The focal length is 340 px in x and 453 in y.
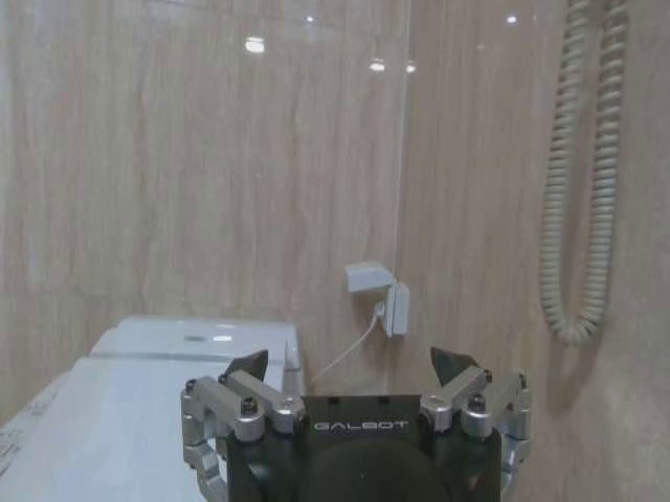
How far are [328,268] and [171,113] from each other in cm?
50.4

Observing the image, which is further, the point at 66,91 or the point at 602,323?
the point at 66,91

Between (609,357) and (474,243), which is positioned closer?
(609,357)

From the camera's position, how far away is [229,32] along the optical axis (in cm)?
86.7

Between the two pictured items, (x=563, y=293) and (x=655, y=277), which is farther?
(x=563, y=293)

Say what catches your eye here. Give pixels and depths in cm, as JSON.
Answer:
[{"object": "lid", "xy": [105, 419], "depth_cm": 49.0}]

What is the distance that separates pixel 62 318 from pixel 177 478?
2.177ft

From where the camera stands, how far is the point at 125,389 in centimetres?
53.7

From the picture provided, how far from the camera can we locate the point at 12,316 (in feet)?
2.77

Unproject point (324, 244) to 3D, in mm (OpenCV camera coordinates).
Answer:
(-41, -25, 914)

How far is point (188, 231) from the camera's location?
2.902 ft

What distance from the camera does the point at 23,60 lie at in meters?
0.83

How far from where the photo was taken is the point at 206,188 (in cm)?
88.1

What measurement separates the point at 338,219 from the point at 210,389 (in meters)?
0.78

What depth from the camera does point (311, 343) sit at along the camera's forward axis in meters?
0.92

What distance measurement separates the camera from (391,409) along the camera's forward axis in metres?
0.13

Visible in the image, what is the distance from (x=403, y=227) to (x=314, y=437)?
0.77 m

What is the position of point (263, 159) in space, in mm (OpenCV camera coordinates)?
(-200, -191, 887)
